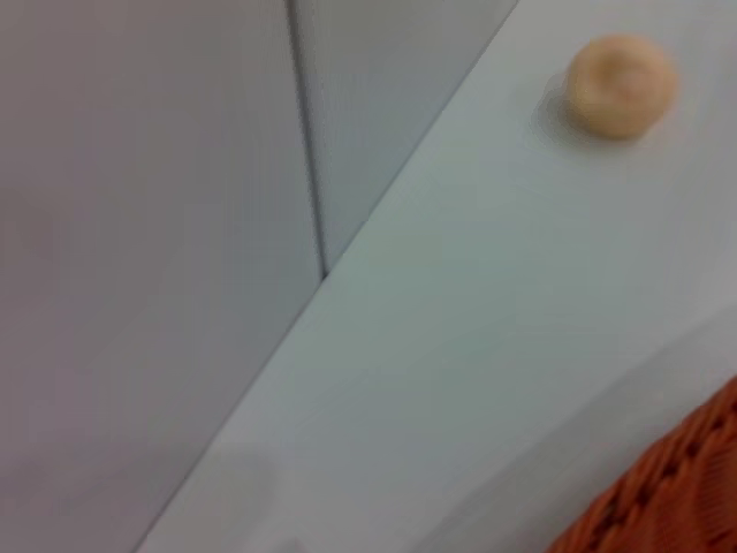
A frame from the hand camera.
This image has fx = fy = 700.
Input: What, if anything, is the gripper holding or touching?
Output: Nothing that can be seen.
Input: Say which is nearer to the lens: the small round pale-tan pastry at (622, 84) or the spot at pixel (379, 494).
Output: spot at pixel (379, 494)
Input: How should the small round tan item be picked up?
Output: Gently, by its sides, without squeezing.
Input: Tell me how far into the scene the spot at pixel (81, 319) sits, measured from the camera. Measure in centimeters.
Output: 19.9
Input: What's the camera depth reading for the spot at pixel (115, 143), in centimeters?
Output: 17.7
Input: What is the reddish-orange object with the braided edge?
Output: It appears to be part of a woven basket.
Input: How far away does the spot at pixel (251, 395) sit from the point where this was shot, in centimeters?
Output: 35.0
